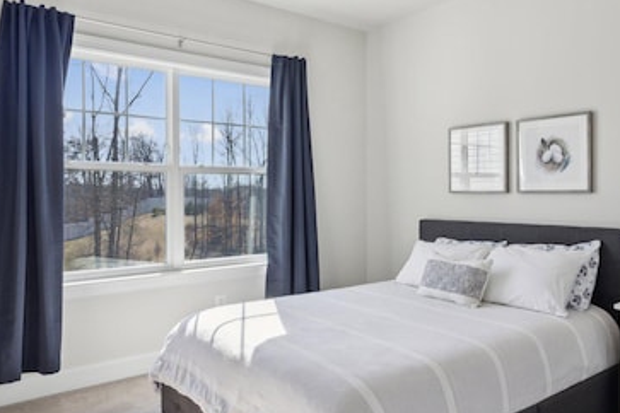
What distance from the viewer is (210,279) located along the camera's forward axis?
3.98 metres

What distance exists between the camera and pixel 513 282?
9.72 ft

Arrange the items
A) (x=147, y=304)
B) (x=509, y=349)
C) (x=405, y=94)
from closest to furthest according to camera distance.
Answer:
(x=509, y=349) < (x=147, y=304) < (x=405, y=94)

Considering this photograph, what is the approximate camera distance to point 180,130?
3.94 metres

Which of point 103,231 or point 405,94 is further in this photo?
point 405,94

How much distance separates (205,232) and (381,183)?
65.4 inches

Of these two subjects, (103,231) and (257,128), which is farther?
(257,128)

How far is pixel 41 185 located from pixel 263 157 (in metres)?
1.71

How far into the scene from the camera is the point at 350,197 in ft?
15.6

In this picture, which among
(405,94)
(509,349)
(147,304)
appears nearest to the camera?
(509,349)

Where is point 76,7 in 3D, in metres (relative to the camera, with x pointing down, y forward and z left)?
(-1.28, 3.37, 1.49)

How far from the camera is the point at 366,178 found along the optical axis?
190 inches

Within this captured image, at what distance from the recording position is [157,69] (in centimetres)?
382

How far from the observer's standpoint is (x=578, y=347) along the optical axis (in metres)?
2.53

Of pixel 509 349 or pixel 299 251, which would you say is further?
pixel 299 251

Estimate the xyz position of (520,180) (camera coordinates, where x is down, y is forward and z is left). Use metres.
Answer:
(-0.19, 3.55, -1.51)

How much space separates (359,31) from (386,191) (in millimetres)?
1544

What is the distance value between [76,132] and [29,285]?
1029 mm

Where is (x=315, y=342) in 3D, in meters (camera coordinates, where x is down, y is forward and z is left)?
(0.60, 2.30, -0.03)

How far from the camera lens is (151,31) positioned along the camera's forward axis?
3615mm

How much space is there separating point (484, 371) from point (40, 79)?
2935 mm

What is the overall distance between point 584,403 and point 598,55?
207cm

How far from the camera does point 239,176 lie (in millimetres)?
4261
